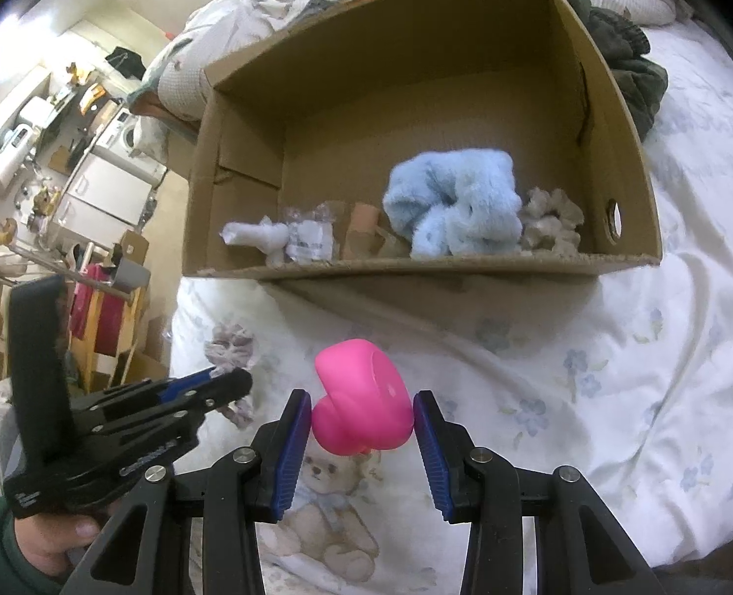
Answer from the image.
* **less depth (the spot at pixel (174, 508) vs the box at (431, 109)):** spot at pixel (174, 508)
